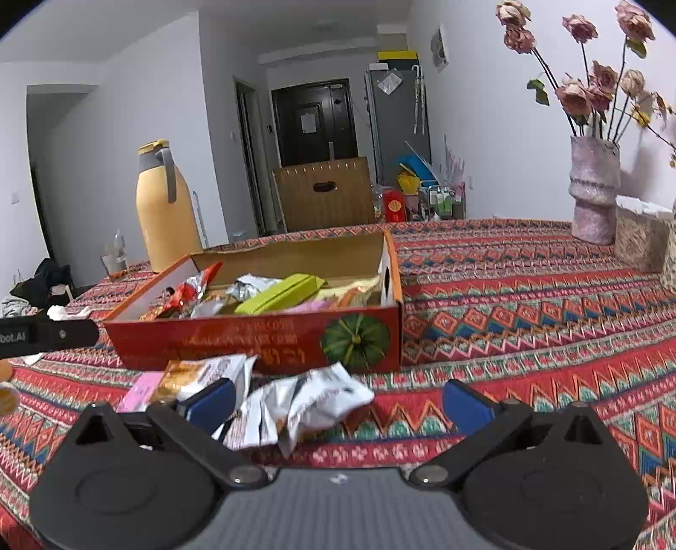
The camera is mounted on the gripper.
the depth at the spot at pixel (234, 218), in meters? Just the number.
3.08
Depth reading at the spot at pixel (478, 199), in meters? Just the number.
1.75
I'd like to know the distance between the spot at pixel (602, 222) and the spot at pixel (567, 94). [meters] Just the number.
0.30
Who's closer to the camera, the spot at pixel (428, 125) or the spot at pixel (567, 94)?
spot at pixel (567, 94)
